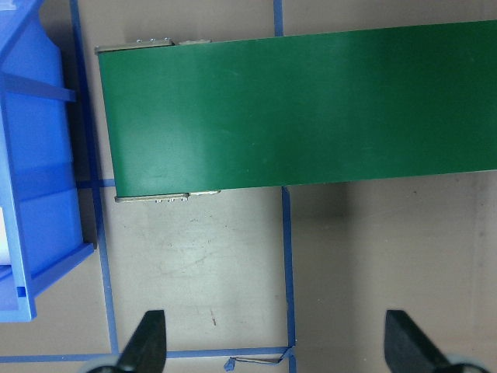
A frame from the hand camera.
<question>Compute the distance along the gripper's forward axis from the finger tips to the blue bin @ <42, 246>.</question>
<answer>About 209 millimetres.</answer>
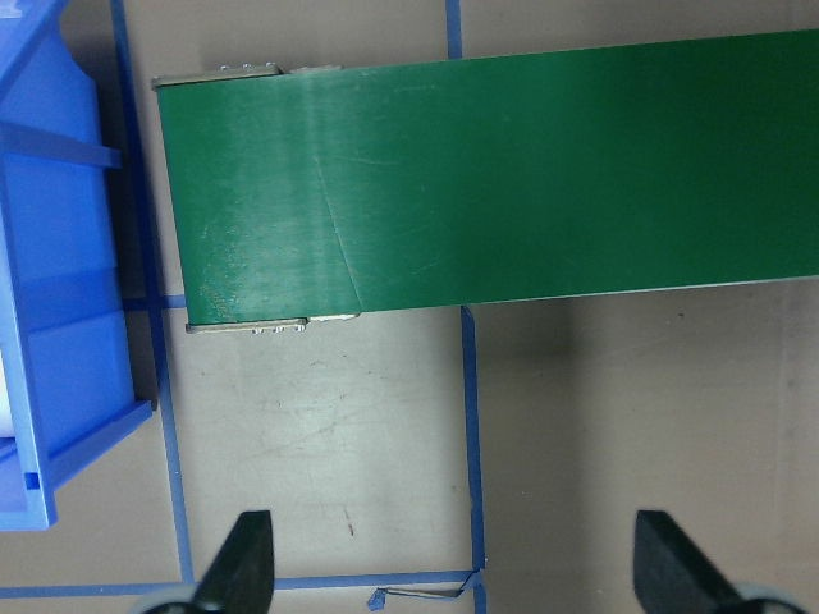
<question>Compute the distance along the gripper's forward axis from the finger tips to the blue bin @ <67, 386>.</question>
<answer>About 212 millimetres.</answer>
